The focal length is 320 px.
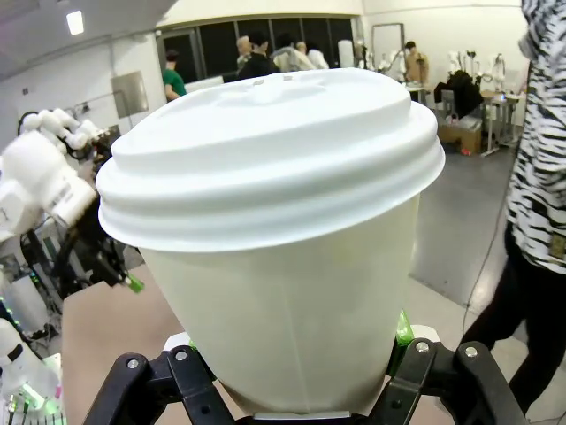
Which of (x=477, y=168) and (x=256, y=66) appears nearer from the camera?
(x=256, y=66)

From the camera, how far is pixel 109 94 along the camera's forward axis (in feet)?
16.570

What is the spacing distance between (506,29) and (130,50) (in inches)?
250.32

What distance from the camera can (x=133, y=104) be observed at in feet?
17.505

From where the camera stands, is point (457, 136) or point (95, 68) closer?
point (457, 136)

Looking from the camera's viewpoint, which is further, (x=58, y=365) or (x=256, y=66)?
(x=256, y=66)

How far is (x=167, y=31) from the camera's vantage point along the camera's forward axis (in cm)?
494.6

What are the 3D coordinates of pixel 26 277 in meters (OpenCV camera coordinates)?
(-1.803, 0.408, 1.723)

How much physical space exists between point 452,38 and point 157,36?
5170mm

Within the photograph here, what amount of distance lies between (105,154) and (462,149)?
4.295 m

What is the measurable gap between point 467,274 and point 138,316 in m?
1.979

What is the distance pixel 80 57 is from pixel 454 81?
616.2 cm

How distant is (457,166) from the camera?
3.543m

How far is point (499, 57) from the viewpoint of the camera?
11.258 feet

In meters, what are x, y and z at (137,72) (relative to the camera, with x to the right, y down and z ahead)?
(-2.728, -2.754, 5.159)

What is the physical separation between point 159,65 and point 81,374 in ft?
19.943

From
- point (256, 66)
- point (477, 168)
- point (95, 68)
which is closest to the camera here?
point (256, 66)

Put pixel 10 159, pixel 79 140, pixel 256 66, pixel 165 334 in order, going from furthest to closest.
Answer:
pixel 256 66 → pixel 79 140 → pixel 165 334 → pixel 10 159

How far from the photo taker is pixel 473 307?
162.1cm

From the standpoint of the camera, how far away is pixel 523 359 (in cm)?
116.2

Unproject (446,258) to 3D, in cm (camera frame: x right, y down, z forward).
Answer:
(115.9, 28.0, 208.1)

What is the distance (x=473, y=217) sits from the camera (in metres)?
2.481

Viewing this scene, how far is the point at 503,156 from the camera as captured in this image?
12.079 feet
